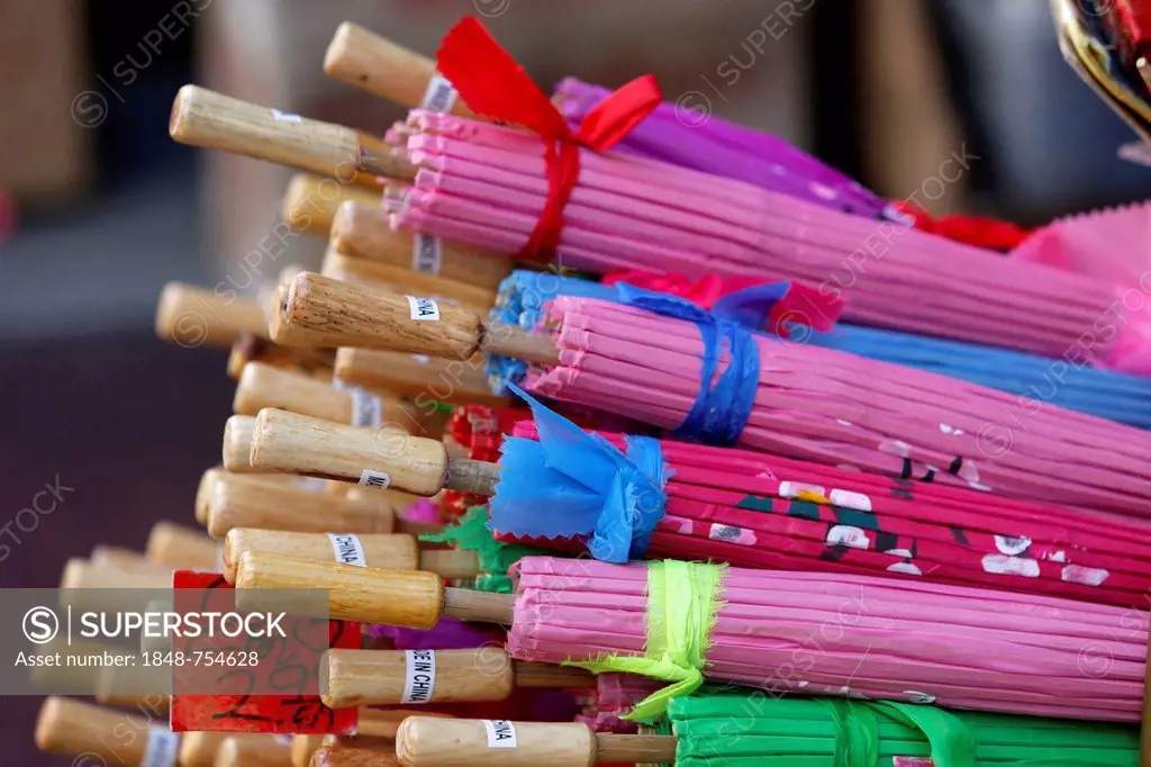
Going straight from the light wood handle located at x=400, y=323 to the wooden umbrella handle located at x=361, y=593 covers 114mm.
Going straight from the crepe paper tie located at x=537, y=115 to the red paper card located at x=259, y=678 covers 281mm.
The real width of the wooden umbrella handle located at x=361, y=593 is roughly 21mm.
